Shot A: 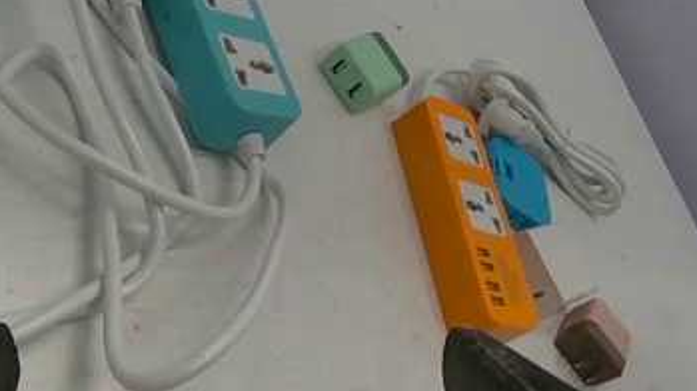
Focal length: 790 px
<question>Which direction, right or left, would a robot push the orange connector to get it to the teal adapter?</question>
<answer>left</answer>
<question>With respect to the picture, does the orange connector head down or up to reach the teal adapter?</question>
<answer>up</answer>
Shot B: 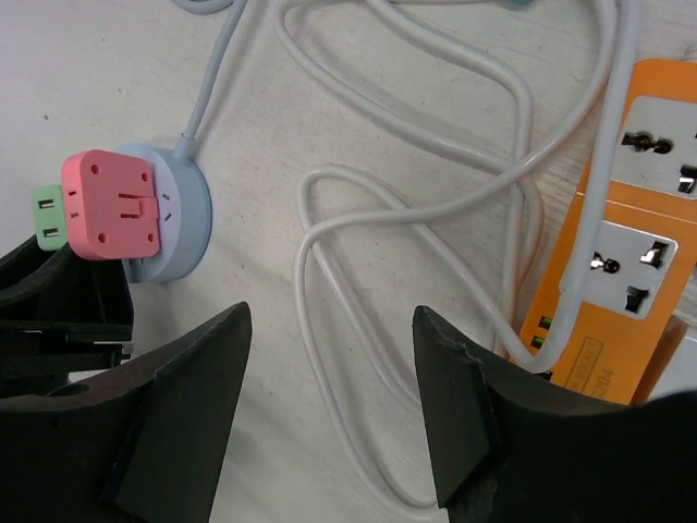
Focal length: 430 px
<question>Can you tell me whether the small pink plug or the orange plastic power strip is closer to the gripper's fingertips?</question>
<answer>orange plastic power strip</answer>
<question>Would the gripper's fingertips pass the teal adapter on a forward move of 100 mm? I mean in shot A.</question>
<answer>no</answer>
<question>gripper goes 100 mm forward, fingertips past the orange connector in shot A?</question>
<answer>no</answer>
